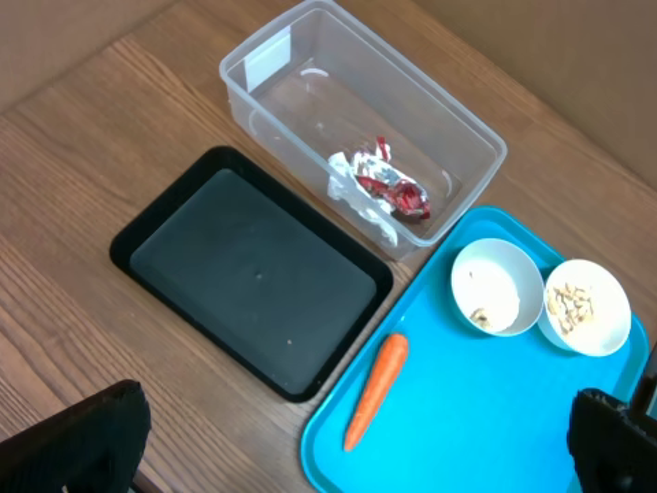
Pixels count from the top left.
Would you say the surface at <481, 237> or the surface at <338, 399> is farther from the camera?
=> the surface at <481, 237>
How far is the surface at <481, 237> to the surface at <492, 434>?
=> approx. 0.247 m
what depth is the surface at <307, 115> at
=> approx. 0.615 m
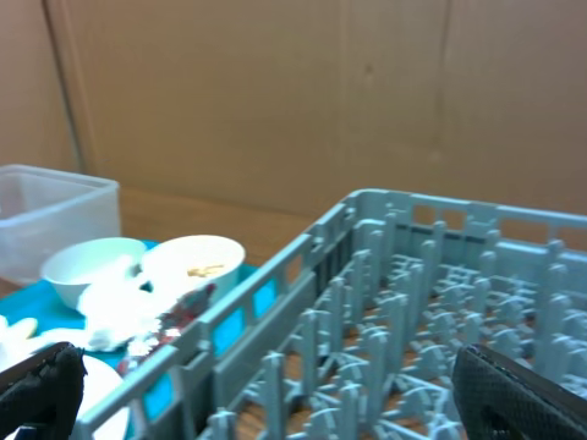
Would you say the surface at <45, 119> or the surface at <470, 373> is farther from the camera?
=> the surface at <45, 119>
How far is the surface at <504, 208> to the surface at <254, 117>?
=> approx. 0.429 m
what depth is the surface at <511, 114> at
=> approx. 0.527 m
